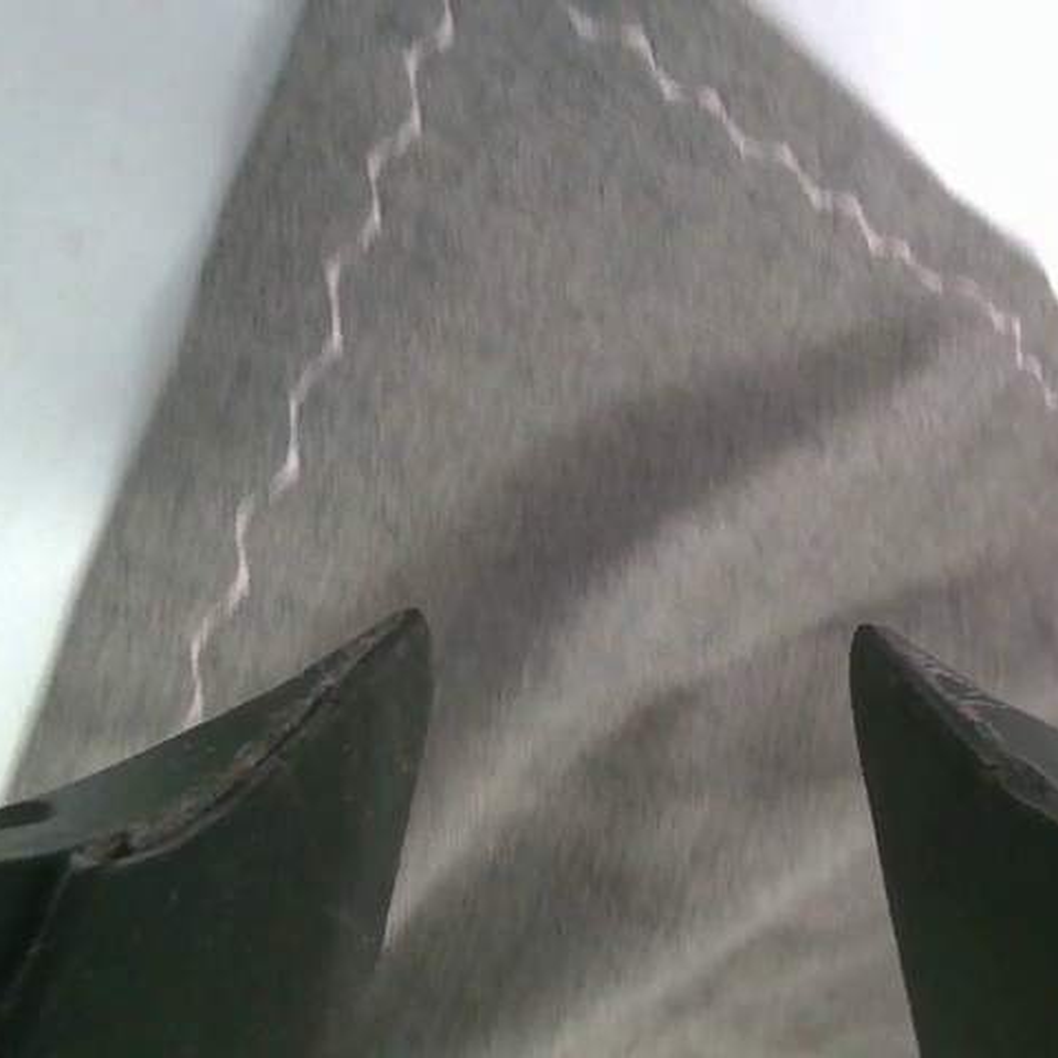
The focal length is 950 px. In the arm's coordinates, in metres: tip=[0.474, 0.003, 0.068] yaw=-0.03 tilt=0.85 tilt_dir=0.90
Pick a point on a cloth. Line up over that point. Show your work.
Cloth: at (635, 395)
Where the gripper would land: (495, 573)
Offset right in the picture ≈ 0.033 m
Offset up in the picture ≈ 0.034 m
Picture right, in the arm's axes = (cos(yaw), sin(yaw)) = (cos(-0.03), sin(-0.03)) = (1.000, -0.030)
Picture up, in the arm's axes = (-sin(yaw), cos(yaw)) = (0.030, 1.000)
Move = offset right × picture right + offset up × picture up = 0.033 × (1.000, -0.030) + 0.034 × (0.030, 1.000) = (0.034, 0.033) m
Goal = tip + move = (0.474, 0.003) + (0.034, 0.033) = (0.508, 0.036) m
Distance to move = √(0.034² + 0.033²) = 0.047 m
Lined up already (within 0.02 m)? 0.047 ≥ 0.02, so no
